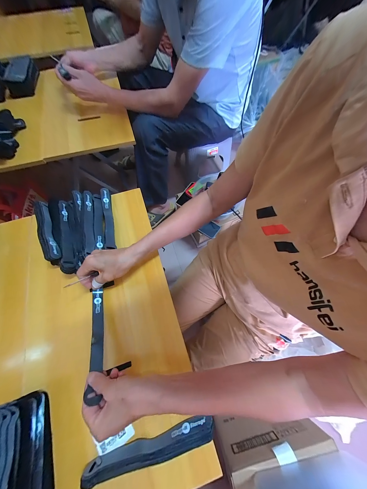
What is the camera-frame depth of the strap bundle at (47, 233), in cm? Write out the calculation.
Edges: (37, 200), (55, 265)
True span across the view ≈ 16.0 cm
Apparent span = √((55 − 37)² + (265 − 200)²) = 67 px
Focal length ≈ 160 px
Distance = focal length × true span / apparent span = 160 × 16.0 / 67 = 38.2 cm
